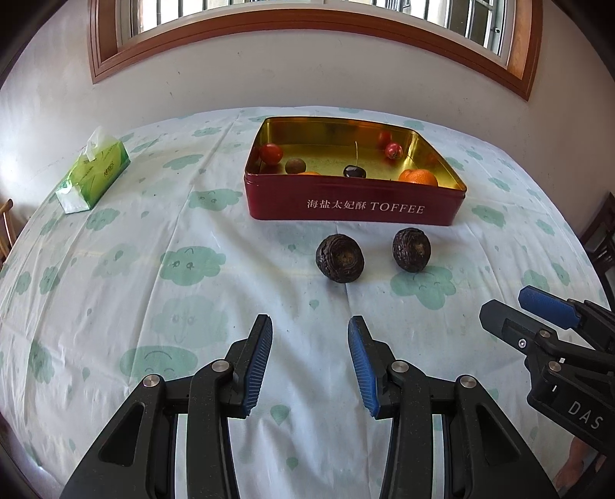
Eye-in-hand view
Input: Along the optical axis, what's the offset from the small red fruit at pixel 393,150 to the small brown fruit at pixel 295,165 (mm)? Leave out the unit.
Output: -47
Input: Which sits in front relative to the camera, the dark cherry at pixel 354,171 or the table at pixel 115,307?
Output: table
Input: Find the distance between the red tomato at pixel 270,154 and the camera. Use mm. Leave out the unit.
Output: 276
